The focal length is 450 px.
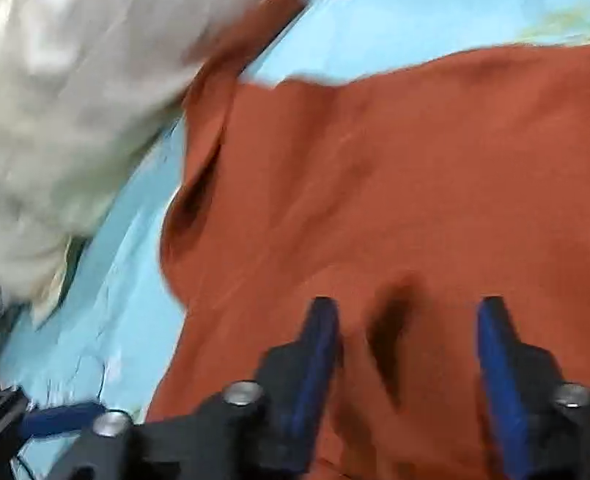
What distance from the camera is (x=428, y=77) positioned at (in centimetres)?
23.8

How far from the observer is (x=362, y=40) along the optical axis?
31.6 centimetres

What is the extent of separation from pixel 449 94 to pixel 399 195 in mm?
64

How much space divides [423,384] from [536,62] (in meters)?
0.164

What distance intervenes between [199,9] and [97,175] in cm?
21.3

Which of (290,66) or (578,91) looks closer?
(578,91)

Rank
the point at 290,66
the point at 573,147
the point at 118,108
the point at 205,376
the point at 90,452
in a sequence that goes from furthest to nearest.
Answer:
the point at 118,108
the point at 290,66
the point at 205,376
the point at 573,147
the point at 90,452

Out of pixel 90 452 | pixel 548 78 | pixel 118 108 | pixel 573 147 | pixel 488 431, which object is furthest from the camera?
pixel 118 108

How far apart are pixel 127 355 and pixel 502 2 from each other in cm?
36.9

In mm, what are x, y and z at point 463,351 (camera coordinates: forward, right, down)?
(159, 62, 43)

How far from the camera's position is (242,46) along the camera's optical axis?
451 mm

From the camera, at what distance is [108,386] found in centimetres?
33.0

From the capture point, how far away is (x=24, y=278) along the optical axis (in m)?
0.487

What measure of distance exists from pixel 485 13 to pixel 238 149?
210 mm

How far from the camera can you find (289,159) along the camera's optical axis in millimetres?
283

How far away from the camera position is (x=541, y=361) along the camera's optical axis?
81mm

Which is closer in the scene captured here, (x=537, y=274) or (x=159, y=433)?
(x=159, y=433)

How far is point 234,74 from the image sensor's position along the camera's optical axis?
44.9 centimetres

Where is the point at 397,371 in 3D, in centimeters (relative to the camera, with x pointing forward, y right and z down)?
(17.3, 3.9, 5.3)

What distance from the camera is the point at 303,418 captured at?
2.97 inches

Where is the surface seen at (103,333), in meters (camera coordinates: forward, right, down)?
(0.369, -0.172, 0.083)

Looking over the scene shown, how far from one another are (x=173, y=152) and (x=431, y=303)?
353 mm
